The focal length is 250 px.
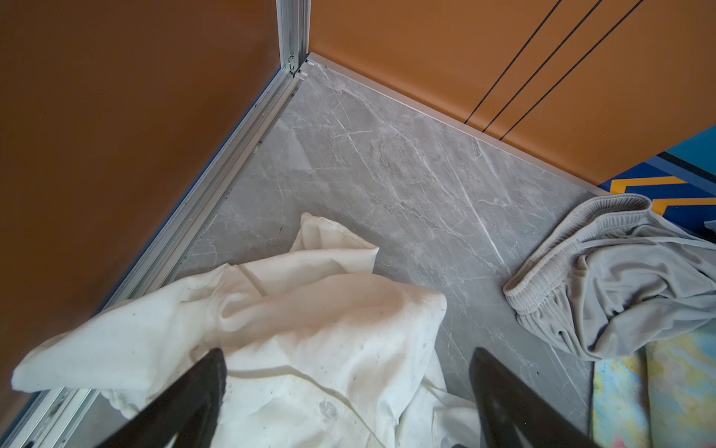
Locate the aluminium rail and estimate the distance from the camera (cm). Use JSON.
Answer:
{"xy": [216, 186], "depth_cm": 33.5}

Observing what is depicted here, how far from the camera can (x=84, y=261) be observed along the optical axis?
0.801 ft

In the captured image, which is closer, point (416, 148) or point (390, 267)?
point (390, 267)

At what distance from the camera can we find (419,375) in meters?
0.184

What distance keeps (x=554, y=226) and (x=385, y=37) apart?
0.389 m

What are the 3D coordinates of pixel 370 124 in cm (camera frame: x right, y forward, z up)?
(3.4, 40.1, 14.3)

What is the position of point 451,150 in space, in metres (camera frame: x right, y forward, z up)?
(0.167, 0.412, 0.107)

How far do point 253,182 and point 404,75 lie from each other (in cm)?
31.6

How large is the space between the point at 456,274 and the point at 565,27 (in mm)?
326

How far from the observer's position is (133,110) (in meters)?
0.232

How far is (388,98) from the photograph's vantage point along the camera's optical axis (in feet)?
1.411

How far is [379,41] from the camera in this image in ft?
1.352

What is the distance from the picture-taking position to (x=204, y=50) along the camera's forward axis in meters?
0.284

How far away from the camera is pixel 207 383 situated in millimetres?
80

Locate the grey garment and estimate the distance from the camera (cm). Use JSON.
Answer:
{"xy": [620, 279], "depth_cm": 34.4}

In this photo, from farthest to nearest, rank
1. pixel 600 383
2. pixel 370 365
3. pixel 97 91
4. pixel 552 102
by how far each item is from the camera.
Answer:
pixel 552 102
pixel 600 383
pixel 97 91
pixel 370 365

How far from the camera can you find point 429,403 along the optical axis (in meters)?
0.245

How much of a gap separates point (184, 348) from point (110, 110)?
200 mm

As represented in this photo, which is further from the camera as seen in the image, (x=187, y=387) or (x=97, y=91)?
(x=97, y=91)
